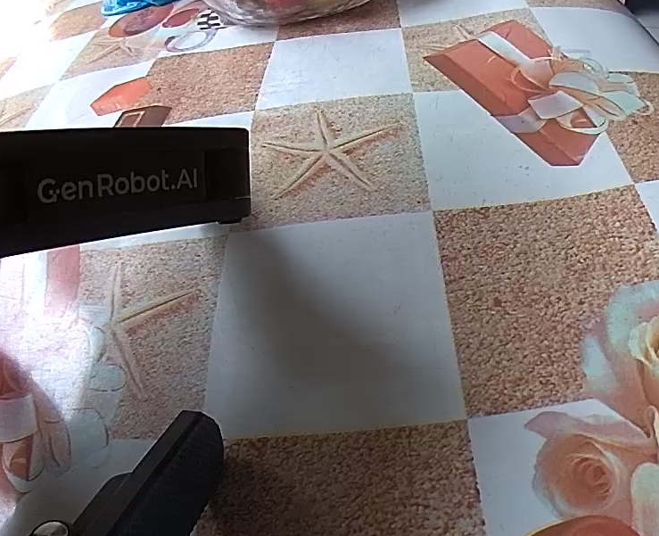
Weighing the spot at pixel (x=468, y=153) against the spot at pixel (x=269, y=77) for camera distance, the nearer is the spot at pixel (x=468, y=153).
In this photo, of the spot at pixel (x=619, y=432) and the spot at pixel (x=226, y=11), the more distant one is the spot at pixel (x=226, y=11).
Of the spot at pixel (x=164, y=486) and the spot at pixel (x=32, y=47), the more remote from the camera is the spot at pixel (x=32, y=47).
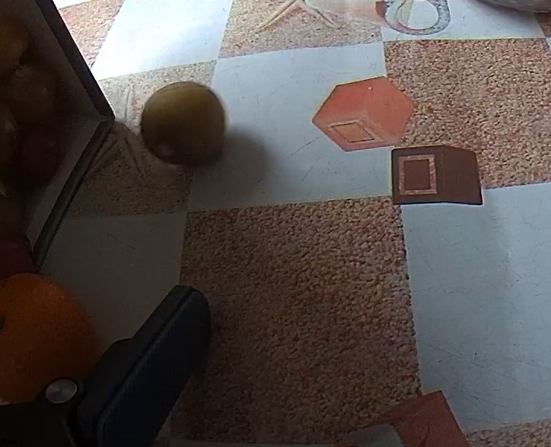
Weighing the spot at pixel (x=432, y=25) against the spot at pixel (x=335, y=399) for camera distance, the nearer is the spot at pixel (x=335, y=399).
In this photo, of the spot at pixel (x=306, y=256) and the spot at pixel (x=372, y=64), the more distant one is the spot at pixel (x=372, y=64).
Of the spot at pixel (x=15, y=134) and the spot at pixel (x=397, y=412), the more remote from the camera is the spot at pixel (x=15, y=134).
